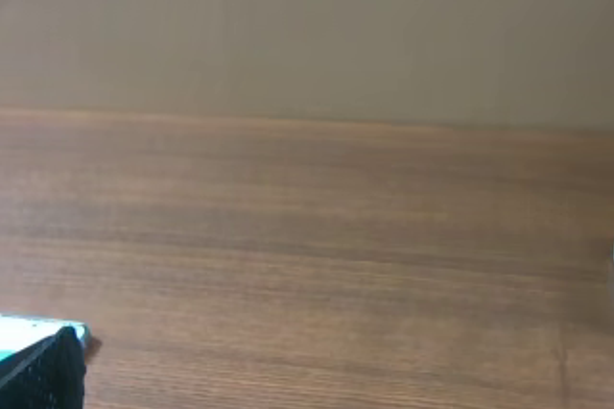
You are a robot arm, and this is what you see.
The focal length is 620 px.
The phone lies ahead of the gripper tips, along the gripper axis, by 0.201m.
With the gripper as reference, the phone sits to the left.
